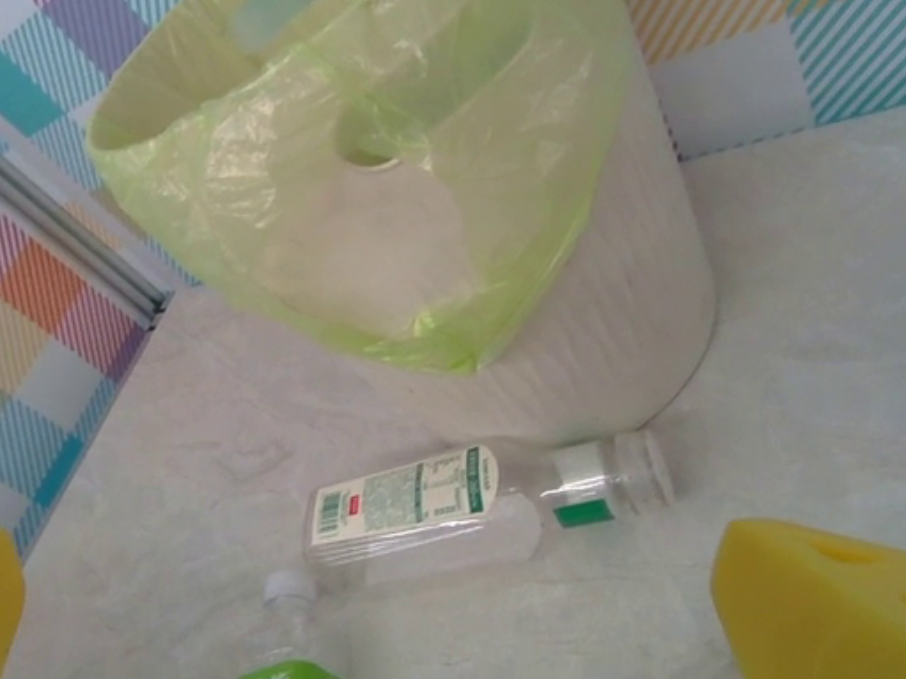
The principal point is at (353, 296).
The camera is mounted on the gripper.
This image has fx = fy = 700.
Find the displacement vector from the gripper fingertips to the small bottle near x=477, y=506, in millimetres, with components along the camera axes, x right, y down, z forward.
(63, 74, 270)
